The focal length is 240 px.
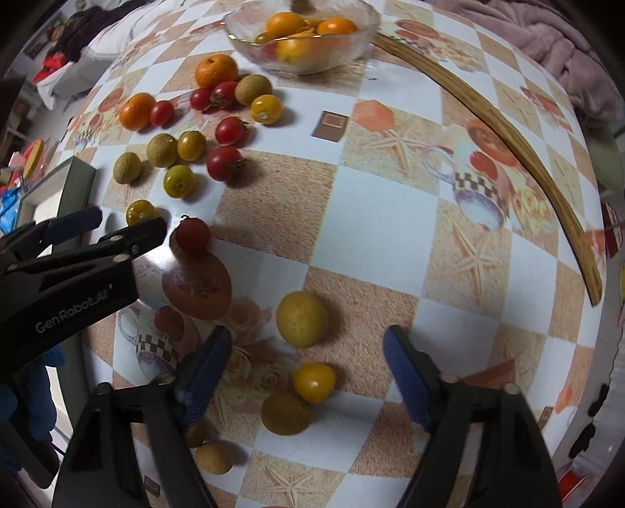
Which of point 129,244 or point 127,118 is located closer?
point 129,244

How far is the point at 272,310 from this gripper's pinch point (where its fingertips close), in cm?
2.3

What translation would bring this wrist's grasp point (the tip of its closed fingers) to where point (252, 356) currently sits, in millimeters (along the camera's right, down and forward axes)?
(-33, 16, 1)

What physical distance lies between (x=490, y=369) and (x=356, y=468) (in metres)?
0.11

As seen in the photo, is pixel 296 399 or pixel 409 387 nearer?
pixel 409 387

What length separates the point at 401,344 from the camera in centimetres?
9.7

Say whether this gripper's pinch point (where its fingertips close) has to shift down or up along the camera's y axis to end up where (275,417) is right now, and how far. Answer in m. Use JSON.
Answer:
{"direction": "down", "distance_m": 0.043}

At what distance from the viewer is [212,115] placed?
15.1cm

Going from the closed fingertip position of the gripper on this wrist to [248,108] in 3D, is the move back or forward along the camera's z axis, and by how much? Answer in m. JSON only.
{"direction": "forward", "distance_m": 0.020}

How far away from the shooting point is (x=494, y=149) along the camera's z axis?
0.422 ft

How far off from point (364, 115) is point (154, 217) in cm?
16.0

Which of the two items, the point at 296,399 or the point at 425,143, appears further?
the point at 425,143

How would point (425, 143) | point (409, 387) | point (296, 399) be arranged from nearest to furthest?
1. point (409, 387)
2. point (296, 399)
3. point (425, 143)

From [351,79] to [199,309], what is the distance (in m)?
0.20

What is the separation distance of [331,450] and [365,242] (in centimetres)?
13.2

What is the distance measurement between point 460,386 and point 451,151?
0.486ft

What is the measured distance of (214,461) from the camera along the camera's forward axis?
0.11 m

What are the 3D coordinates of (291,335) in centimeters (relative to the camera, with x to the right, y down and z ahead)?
(-0.7, 3.3, 11.1)

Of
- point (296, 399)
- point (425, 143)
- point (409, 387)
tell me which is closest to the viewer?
point (409, 387)

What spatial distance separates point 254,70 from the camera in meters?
0.15

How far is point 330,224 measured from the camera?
5.27 inches

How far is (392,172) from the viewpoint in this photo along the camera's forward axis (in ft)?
0.44

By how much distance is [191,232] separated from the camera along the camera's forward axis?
124mm

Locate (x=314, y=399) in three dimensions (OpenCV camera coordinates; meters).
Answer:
(0.004, 0.069, 0.112)

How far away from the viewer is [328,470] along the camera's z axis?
118 mm

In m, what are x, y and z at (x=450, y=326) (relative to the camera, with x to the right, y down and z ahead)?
(0.086, 0.036, 0.122)

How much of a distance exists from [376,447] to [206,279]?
0.15 metres
